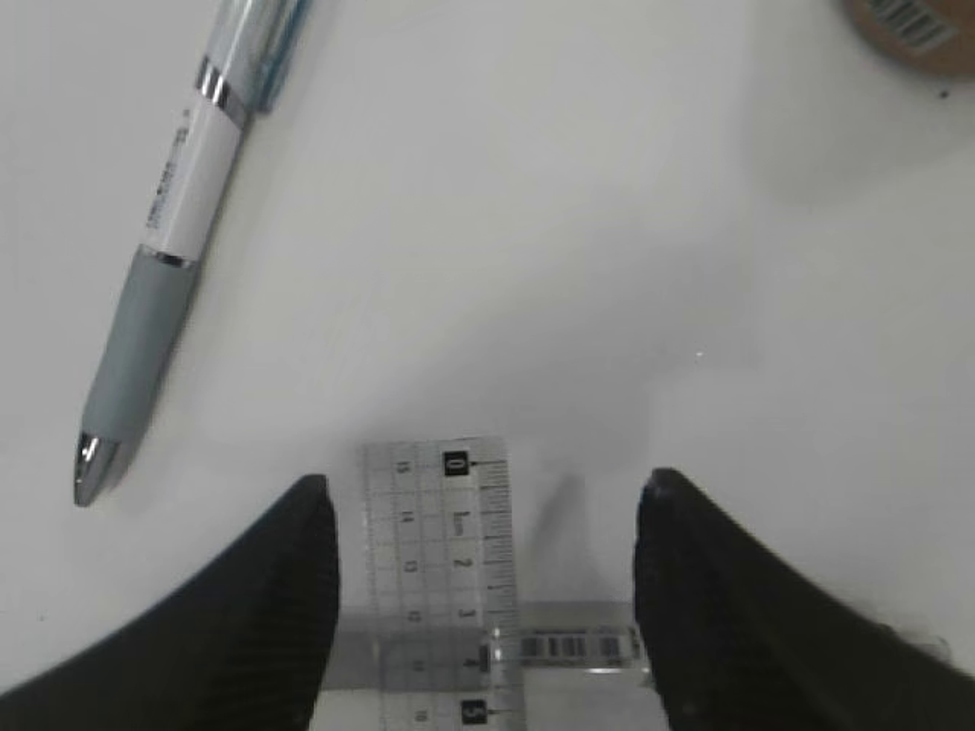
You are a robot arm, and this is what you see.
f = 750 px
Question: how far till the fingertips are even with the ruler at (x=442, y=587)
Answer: 2.3 cm

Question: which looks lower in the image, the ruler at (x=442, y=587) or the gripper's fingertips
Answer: the ruler at (x=442, y=587)

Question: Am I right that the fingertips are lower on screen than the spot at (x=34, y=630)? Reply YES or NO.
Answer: NO

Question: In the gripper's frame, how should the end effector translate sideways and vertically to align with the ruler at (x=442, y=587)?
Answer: left 0.8 cm, down 4.0 cm

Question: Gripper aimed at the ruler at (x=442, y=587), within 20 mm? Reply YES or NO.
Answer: NO

